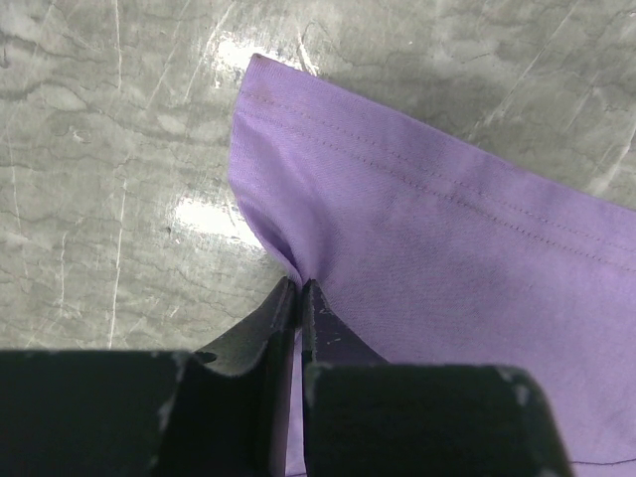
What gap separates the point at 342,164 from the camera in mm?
135

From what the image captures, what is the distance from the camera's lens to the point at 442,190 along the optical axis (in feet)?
0.444

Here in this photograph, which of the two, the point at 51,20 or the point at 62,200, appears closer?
the point at 51,20

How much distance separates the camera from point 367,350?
82 mm

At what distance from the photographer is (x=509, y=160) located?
133 millimetres

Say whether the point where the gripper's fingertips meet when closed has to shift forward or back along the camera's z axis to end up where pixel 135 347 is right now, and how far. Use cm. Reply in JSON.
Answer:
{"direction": "forward", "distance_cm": 1.9}

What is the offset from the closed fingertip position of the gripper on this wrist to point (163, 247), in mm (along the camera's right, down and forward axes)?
(-54, -15, 3)

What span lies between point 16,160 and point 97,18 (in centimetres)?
6.2

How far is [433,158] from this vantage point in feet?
0.433

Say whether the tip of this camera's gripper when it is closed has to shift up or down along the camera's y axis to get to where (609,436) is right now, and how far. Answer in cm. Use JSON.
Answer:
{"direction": "down", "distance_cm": 6.4}

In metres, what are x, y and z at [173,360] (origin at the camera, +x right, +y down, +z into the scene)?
(-0.012, 0.010, 0.033)

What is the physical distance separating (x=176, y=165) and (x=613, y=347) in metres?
0.180

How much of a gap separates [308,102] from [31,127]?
10.2 cm

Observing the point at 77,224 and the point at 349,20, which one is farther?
the point at 77,224

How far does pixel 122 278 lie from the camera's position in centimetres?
15.8

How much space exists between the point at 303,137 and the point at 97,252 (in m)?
0.095

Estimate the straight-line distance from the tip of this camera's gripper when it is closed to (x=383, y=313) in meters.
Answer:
0.033

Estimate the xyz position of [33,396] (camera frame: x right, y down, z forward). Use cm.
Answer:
(-2.3, 1.3, 3.1)

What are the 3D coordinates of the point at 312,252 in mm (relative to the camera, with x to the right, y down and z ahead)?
(-1, 4, 144)

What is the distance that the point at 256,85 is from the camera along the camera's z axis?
0.425ft

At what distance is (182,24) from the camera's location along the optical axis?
4.96 inches

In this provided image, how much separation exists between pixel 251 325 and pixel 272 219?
54 mm

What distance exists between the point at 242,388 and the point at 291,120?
4.16 inches

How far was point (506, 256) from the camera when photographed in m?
0.141
